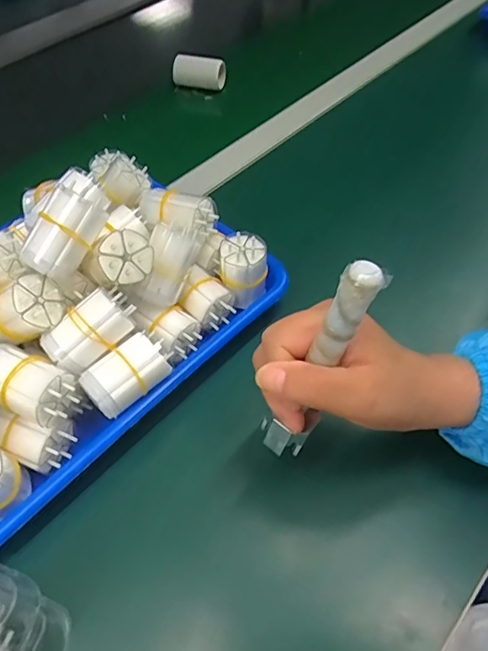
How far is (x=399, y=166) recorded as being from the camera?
3.140ft

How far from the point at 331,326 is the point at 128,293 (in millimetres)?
198

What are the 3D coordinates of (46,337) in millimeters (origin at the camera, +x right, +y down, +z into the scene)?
(-136, 8, 346)

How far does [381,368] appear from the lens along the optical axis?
271 mm

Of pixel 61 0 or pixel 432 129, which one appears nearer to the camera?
pixel 432 129

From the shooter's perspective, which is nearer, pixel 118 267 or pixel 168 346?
pixel 118 267

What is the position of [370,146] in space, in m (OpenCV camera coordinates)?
(0.226, -0.319, 0.894)

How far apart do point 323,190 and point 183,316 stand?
68.8 cm

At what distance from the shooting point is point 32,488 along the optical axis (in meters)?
0.349

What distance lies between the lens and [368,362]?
0.272 m

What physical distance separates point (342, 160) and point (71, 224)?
2.274 feet

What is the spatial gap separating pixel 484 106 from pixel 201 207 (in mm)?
659

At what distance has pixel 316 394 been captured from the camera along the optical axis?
25.8cm

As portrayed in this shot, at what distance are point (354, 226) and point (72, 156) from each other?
130.6cm

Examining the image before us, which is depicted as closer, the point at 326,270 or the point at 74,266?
the point at 74,266

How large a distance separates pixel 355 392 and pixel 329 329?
0.038 m

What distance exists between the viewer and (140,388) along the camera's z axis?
1.151ft

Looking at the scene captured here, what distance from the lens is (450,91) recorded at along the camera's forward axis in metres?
0.808

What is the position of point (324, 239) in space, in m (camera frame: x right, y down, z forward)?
(0.187, -0.200, 1.165)

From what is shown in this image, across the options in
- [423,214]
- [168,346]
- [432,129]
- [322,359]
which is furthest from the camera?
[423,214]

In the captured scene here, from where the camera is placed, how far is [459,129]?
0.880 meters

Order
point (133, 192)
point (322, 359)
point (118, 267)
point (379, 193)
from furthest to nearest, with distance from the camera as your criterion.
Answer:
point (379, 193)
point (133, 192)
point (118, 267)
point (322, 359)

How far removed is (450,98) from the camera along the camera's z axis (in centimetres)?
81.8
